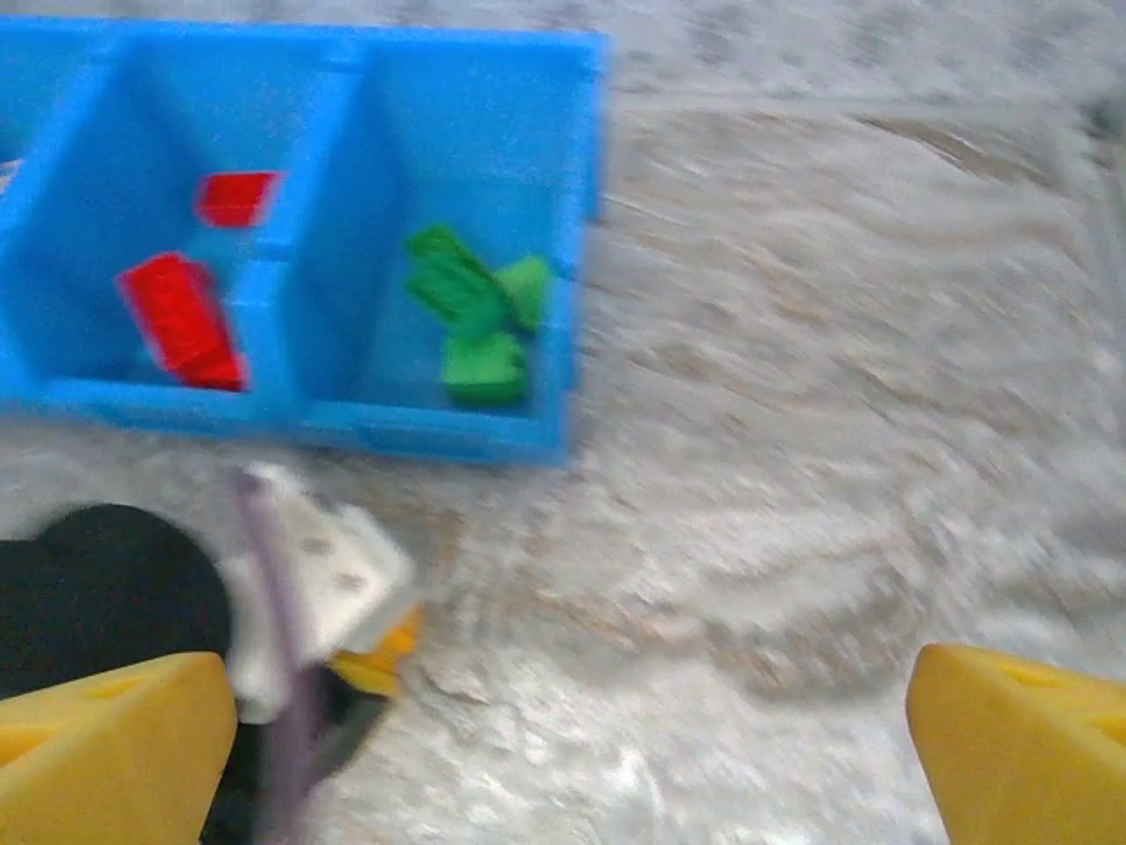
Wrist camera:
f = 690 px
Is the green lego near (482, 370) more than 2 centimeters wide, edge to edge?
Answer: yes
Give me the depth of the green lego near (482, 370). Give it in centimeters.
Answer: about 39.1 centimeters
